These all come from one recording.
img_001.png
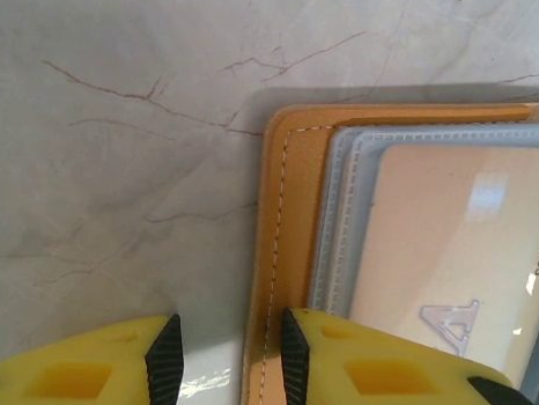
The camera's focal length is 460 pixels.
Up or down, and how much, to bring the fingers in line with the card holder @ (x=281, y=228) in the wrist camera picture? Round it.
2 centimetres up
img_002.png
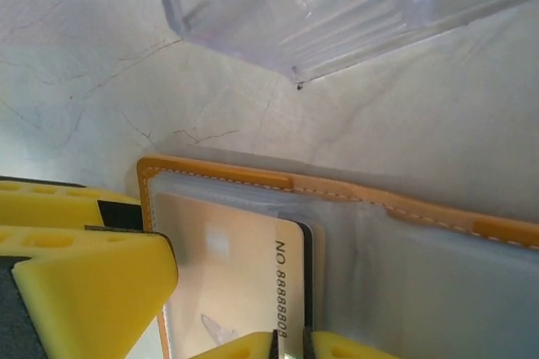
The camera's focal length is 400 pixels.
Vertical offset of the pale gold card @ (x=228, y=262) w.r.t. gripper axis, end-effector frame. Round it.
1 centimetre up
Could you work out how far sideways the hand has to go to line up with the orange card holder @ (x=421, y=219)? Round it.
3 centimetres right
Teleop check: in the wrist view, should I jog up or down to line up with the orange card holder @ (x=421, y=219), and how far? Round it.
3 centimetres up
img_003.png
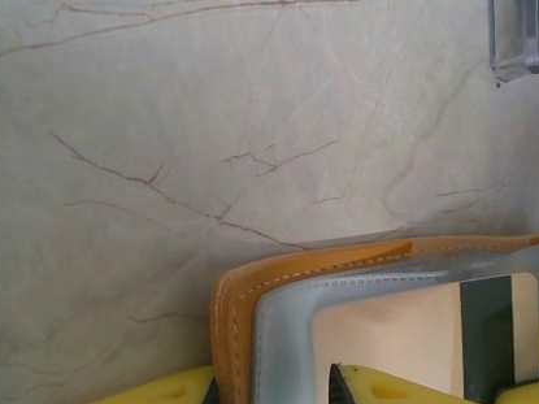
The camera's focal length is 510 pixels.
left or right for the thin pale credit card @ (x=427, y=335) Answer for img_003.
Right
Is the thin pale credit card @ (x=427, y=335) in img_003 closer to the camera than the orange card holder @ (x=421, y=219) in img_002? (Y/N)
N
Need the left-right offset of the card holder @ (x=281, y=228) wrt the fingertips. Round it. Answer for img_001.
1 centimetre right
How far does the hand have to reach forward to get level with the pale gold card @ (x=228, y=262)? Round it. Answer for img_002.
2 centimetres
